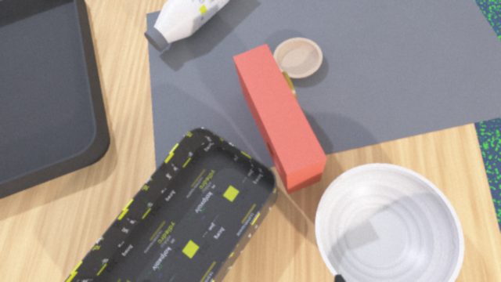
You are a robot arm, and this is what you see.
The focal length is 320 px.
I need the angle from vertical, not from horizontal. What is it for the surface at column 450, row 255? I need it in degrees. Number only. 14
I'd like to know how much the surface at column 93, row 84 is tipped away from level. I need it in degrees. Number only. 90
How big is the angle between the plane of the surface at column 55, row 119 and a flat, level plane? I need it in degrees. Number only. 0
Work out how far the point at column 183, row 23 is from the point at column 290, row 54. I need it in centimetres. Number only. 14
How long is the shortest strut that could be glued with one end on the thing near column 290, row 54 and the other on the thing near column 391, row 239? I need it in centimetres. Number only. 13
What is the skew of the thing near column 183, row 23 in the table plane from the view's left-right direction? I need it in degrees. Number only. 48
